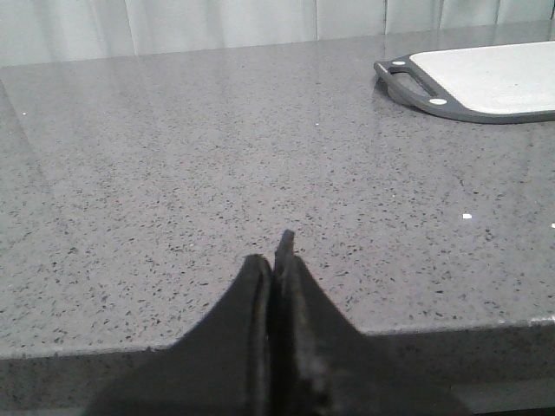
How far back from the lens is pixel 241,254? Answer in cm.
23.4
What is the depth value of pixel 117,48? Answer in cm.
74.7
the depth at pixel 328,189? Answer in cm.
28.8
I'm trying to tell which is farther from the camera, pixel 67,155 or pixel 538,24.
pixel 538,24
